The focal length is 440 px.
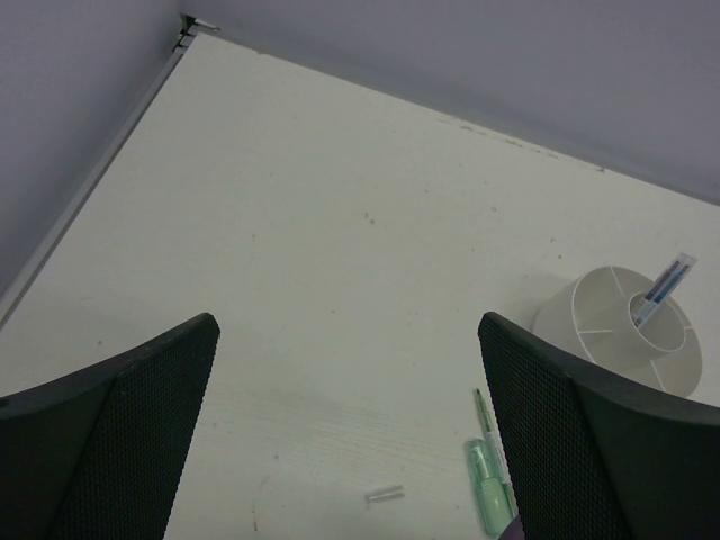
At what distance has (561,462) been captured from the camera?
91 mm

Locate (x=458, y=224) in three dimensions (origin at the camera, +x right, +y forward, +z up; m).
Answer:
(0.120, 0.574, 0.064)

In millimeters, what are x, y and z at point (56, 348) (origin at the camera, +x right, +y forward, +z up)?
(-279, 390, -67)

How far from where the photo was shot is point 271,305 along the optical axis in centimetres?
45.9

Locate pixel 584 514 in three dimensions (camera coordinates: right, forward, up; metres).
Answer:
(0.041, 0.083, -0.046)

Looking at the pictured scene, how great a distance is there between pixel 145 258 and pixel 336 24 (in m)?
0.432

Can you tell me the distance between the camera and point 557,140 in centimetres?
71.5

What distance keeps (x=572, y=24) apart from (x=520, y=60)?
0.251ft

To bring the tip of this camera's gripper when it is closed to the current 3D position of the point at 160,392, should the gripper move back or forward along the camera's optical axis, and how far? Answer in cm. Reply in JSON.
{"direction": "back", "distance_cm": 3.7}

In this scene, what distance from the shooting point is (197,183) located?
1.671ft

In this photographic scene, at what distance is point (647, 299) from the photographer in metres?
0.426

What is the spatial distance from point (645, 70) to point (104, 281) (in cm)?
73.3

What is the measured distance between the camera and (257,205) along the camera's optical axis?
515 millimetres

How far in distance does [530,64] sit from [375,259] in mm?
381

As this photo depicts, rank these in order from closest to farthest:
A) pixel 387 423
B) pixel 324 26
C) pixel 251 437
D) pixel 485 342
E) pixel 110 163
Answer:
pixel 485 342 → pixel 251 437 → pixel 387 423 → pixel 110 163 → pixel 324 26

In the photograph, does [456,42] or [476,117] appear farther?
[476,117]

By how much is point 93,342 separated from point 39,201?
174 mm

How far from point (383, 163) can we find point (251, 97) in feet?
0.664

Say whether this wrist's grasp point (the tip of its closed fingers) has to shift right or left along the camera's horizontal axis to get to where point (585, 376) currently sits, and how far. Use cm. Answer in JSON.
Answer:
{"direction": "right", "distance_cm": 5.4}

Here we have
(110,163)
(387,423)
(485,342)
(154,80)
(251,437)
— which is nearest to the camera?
(485,342)

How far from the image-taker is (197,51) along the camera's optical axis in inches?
24.27

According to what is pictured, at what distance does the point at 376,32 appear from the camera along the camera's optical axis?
63.0cm

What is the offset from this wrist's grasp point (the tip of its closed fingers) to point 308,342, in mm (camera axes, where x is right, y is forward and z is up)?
(-51, 300, -46)

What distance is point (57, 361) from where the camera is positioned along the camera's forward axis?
385 mm

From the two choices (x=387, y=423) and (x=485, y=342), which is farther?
(x=387, y=423)

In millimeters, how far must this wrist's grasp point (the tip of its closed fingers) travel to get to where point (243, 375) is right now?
300
